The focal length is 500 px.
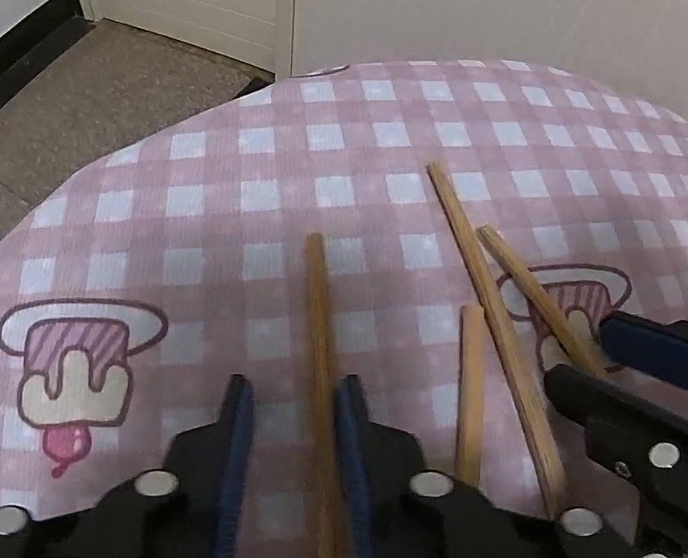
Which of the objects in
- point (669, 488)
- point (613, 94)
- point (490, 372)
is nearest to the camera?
point (669, 488)

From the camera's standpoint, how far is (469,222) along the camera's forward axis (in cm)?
15.9

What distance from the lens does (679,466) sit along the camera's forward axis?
0.09m

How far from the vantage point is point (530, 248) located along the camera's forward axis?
0.518ft

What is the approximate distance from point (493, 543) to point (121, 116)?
123.3 cm

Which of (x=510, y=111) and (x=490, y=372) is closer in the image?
(x=490, y=372)

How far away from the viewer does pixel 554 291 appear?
151 millimetres

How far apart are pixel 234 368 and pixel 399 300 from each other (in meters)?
0.05

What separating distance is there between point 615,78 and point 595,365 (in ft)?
0.94

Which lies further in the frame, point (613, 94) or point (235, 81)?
point (235, 81)

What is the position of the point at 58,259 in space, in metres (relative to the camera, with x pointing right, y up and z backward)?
(-0.089, 0.006, -0.137)

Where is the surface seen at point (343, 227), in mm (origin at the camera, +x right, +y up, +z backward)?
(0, 16, -153)

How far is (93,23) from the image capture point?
1.25 metres

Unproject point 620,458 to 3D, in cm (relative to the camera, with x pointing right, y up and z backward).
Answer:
(6.8, -4.3, -10.2)

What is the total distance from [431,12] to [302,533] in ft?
1.24

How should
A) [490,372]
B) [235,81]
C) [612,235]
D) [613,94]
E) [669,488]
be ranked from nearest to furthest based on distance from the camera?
[669,488]
[490,372]
[612,235]
[613,94]
[235,81]

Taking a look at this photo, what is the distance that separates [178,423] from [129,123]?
3.712 feet

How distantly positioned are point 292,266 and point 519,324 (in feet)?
0.23

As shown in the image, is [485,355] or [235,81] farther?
[235,81]

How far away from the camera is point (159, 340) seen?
130 mm

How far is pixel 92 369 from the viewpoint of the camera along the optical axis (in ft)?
0.41

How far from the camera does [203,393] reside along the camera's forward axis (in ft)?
0.41

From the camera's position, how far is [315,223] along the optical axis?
0.15m
